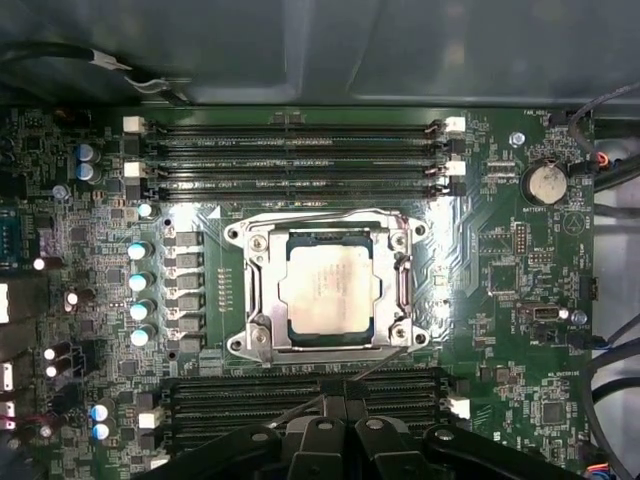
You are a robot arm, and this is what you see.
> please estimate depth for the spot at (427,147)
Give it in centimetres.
20.0 centimetres.
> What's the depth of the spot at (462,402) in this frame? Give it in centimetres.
19.2 centimetres.
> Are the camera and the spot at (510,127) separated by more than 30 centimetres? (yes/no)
No.
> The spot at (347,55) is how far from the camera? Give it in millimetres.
149 millimetres.
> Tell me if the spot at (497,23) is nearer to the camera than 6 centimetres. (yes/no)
No.
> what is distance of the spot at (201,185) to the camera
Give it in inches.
7.7 inches.
